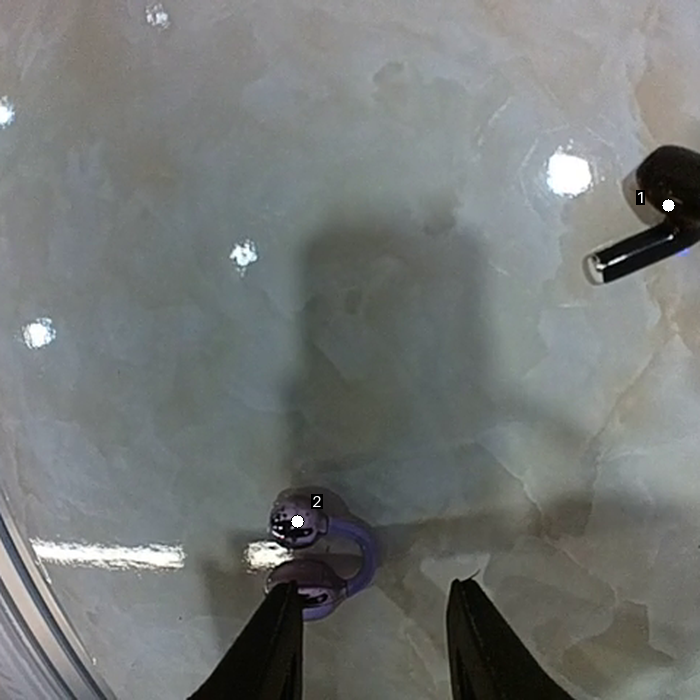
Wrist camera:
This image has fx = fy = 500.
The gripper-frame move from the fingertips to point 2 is 1.7 cm to the left, 0.9 cm up and 1.6 cm forward.
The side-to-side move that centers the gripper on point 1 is 5.1 cm to the right.
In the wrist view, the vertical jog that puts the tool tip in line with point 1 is 7.9 cm up.
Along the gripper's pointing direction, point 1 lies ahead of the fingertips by 1.4 cm.
